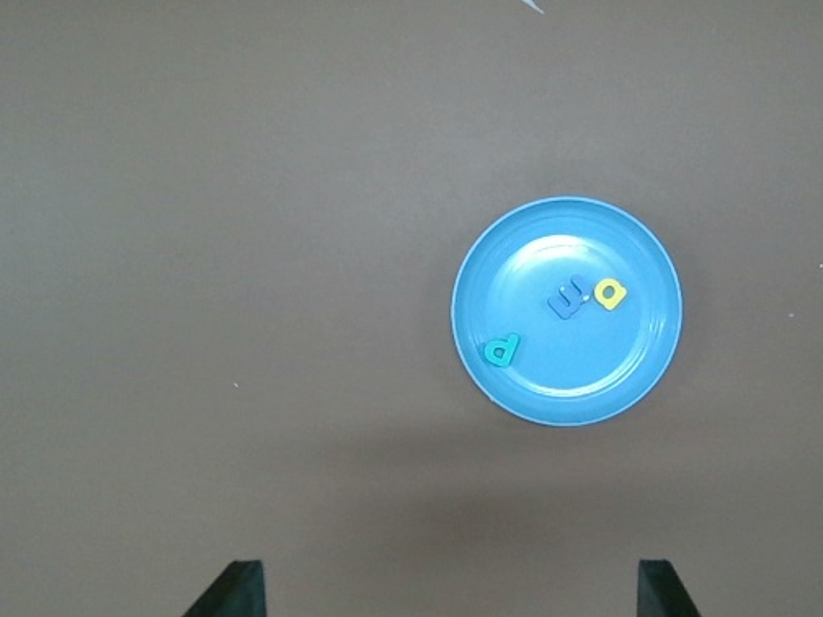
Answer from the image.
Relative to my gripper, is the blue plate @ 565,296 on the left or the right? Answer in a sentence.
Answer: Aligning the TCP with the blue plate @ 565,296 requires a shift to the right.
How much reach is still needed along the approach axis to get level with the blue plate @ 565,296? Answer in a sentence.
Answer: Along where the gripper points, the separation between its tips and the blue plate @ 565,296 is 39.9 centimeters.
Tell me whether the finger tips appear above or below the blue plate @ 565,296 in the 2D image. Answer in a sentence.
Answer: The finger tips appear below the blue plate @ 565,296 in the 2D image.
